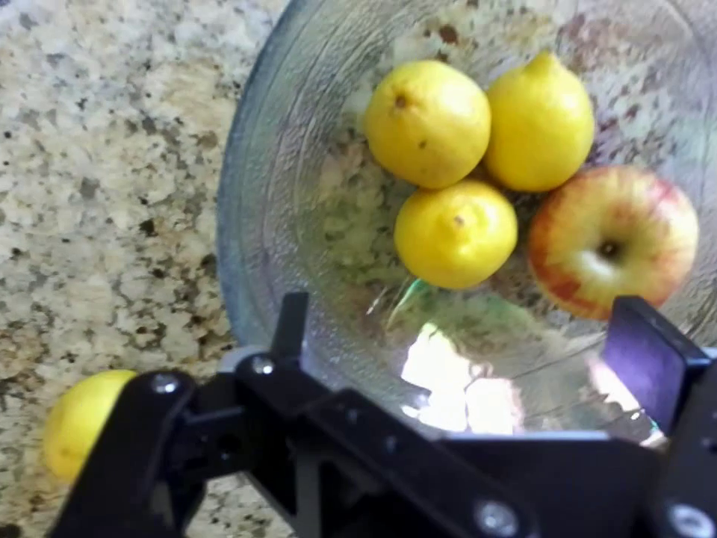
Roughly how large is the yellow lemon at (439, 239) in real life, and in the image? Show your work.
Physical size ~ 6.4 cm
Edges: (396, 249), (517, 222)
Apparent size = sqrt((517 - 396)**2 + (249 - 222)**2) = 124 px
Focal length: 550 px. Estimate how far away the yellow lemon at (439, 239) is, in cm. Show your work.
Distance from the camera = focal length * physical size / apparent size = 550 * 6.4 / 124 = 28.4 cm
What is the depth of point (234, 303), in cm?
23.2
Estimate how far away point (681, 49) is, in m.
0.315
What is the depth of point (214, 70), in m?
0.287
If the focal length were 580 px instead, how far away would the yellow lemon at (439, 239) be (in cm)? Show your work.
Distance from the camera = focal length * physical size / apparent size = 580 * 6.4 / 124 = 29.9 cm
